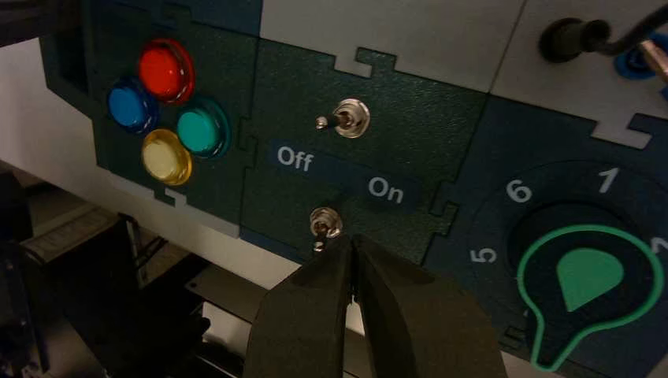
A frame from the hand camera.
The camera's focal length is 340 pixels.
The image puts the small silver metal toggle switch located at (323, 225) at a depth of 167 millimeters.
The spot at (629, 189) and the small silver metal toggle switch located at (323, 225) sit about 122 millimeters from each other.
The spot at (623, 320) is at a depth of 115 millimeters.
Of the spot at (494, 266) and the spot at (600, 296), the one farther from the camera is the spot at (494, 266).
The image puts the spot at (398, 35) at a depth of 128 millimeters.
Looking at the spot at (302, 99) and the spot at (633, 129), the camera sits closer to the spot at (633, 129).
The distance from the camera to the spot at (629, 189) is 119 millimeters.
